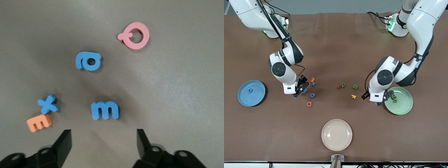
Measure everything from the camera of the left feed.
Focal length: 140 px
* **the pink letter @ <134, 35> distance from lens:** 17.4 cm
* **the orange letter @ <39, 123> camera depth:** 19.5 cm
* **required jaw opening for the orange letter @ <39, 123>:** 2.0 cm
